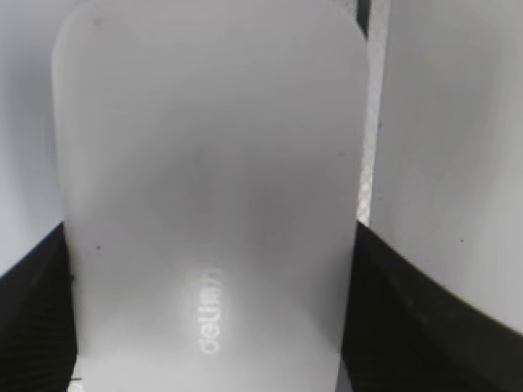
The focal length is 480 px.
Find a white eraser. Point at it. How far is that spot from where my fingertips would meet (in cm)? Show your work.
Where the fingertips would meet: pixel (208, 247), depth ~ 12.1 cm
White eraser: pixel (208, 146), depth ~ 9.2 cm
Forward = object depth - fingertip depth = 9.2 - 12.1 = -2.9 cm
Right of the fingertips ~ 0.0 cm
Down from the fingertips ~ -2.6 cm
Straight-line distance = sqrt(forward**2 + right**2 + down**2) = sqrt((-2.9)**2 + 0.0**2 + (-2.6)**2) = 3.9 cm
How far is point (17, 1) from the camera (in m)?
0.129
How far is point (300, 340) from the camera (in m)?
0.107
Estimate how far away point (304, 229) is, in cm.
9.8
